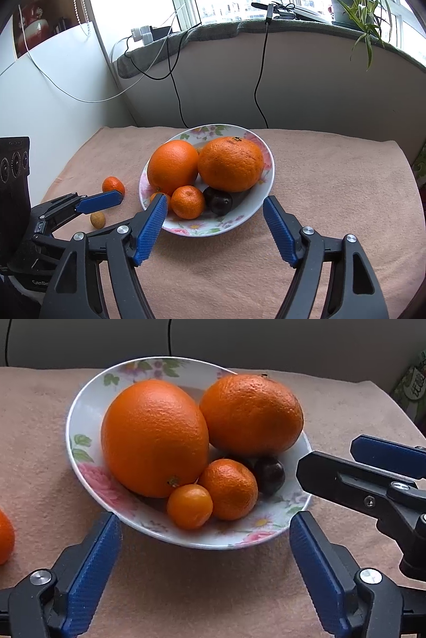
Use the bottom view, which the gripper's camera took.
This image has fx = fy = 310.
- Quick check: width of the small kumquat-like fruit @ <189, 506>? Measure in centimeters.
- about 2.4 centimeters
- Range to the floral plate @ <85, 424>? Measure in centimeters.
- about 19.1 centimeters
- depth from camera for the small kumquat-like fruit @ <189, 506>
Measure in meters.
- about 0.149 meters
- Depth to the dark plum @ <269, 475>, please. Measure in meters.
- about 0.192 meters
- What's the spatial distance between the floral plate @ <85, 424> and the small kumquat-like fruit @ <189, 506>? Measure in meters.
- about 0.093 meters
